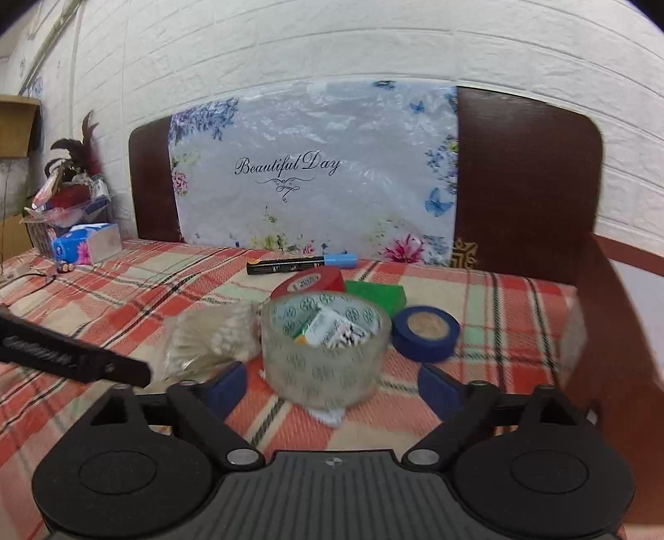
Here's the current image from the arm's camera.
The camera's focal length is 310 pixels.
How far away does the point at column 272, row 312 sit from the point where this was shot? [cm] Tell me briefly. About 18.7 cm from the camera.
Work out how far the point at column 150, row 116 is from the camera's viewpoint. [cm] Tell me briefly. It's about 45.9 cm away.
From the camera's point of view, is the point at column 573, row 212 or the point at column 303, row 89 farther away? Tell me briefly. The point at column 303, row 89, it's more distant.
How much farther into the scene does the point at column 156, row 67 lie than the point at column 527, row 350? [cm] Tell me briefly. About 18.2 cm.
